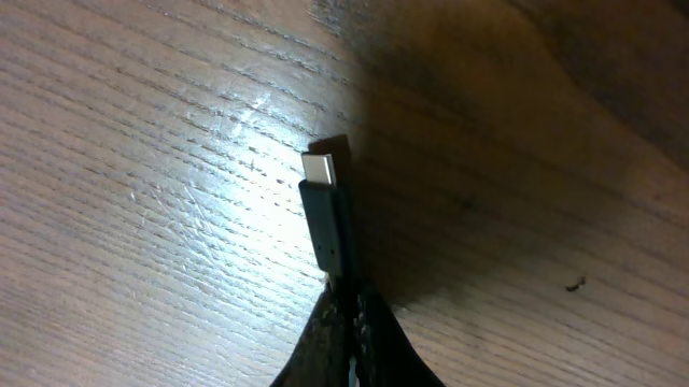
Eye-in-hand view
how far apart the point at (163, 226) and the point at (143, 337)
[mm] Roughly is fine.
48
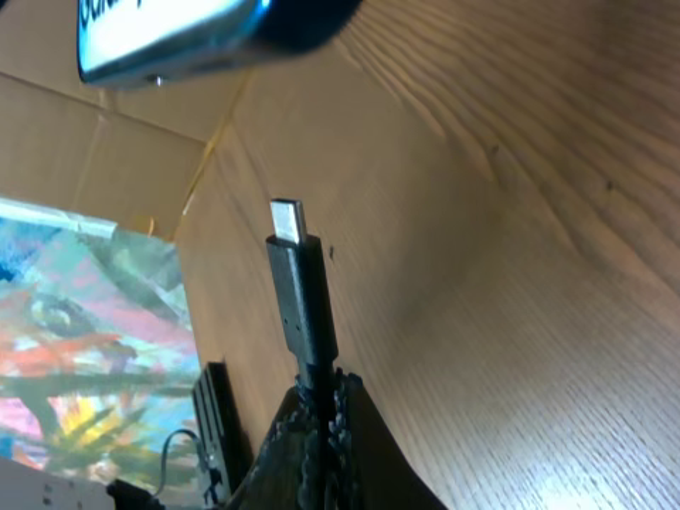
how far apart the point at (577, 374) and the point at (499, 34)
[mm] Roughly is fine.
242
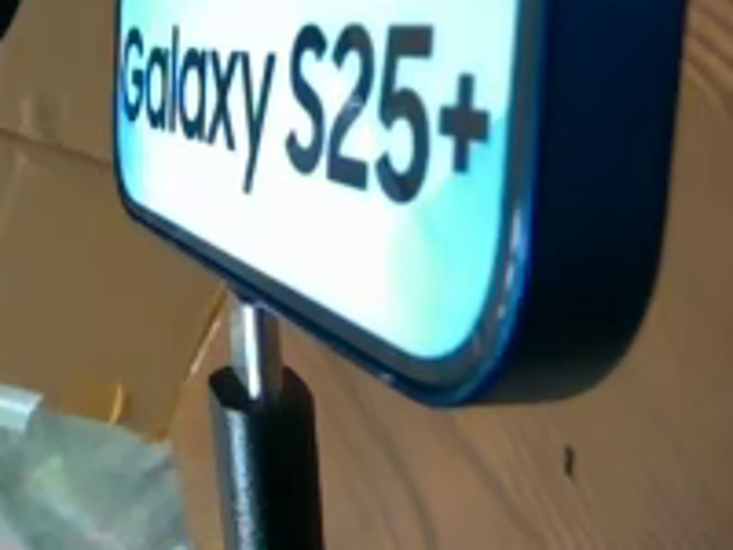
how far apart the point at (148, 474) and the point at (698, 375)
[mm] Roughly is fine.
657
